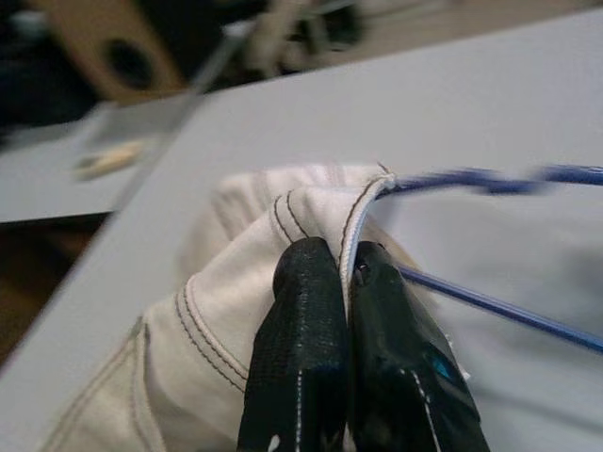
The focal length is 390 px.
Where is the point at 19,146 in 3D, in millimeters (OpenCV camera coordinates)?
(-688, -200, 917)

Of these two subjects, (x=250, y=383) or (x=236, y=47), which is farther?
(x=236, y=47)

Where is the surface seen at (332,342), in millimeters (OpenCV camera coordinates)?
(4, 18, 61)

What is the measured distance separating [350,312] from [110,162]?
0.708 m

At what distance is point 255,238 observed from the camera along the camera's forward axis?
4.50 inches

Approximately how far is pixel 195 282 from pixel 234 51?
0.929m

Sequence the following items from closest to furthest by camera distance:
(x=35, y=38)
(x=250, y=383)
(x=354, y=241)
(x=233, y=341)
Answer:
(x=250, y=383), (x=354, y=241), (x=233, y=341), (x=35, y=38)

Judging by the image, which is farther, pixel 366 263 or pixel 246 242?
pixel 246 242

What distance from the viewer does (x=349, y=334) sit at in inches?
2.60

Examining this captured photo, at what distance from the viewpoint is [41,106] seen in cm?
90.0

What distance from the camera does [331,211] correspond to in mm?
92

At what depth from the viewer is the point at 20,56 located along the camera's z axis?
821 mm

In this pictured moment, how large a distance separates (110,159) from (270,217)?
666mm

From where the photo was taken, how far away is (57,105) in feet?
2.896

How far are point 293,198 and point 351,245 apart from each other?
3.1 centimetres

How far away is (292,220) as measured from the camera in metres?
0.105

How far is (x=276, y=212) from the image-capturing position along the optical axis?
111mm

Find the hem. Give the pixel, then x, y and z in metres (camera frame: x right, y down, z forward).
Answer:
[349,236], at (0.010, 0.002, 0.083)
